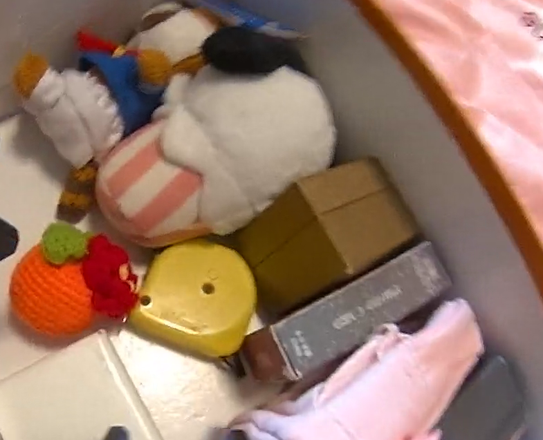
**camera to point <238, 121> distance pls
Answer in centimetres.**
About 18.6 centimetres.

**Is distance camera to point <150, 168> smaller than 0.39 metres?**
Yes.

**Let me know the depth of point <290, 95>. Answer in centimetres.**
About 19.4 centimetres.

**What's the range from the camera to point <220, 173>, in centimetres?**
About 18.5 centimetres.

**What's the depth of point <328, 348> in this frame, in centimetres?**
About 17.0 centimetres.

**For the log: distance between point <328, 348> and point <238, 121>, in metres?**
About 0.086 metres.

